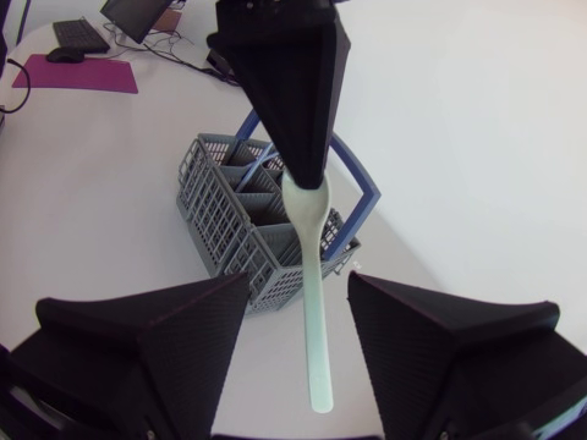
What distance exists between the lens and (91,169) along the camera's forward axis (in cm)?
33.8

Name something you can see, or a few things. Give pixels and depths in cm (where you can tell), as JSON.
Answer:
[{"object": "basket", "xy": [252, 226], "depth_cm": 26.5}, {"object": "utensil", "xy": [312, 293]}]

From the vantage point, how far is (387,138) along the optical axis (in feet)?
2.46

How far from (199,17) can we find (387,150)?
1.58m

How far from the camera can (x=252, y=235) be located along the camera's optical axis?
0.26m

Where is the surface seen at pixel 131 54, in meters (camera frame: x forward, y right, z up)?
(0.720, -0.573, 0.566)

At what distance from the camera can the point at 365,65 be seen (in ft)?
2.49

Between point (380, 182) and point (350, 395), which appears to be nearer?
point (350, 395)

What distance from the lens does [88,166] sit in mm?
337

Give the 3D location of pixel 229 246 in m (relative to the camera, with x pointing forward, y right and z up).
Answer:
(0.295, -0.069, -0.029)

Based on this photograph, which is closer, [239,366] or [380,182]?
[239,366]

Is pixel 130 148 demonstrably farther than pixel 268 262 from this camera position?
Yes

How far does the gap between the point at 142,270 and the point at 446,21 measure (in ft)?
3.01

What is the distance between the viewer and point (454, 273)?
0.65 metres

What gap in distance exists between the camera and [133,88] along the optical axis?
22.21 inches

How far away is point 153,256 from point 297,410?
9.87 inches

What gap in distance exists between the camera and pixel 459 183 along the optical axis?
2.055 feet
